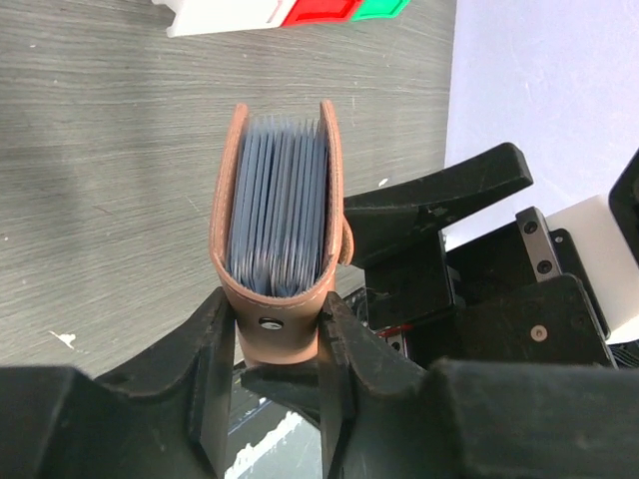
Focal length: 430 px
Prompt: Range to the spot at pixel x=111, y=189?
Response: 0.298 meters.

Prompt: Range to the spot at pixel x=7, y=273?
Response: 0.248 meters.

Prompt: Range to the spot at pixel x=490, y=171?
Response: 0.195 meters.

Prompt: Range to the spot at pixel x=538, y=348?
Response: 0.168 meters.

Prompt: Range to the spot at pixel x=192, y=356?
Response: 0.082 meters.

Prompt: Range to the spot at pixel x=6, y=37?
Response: 0.230 meters.

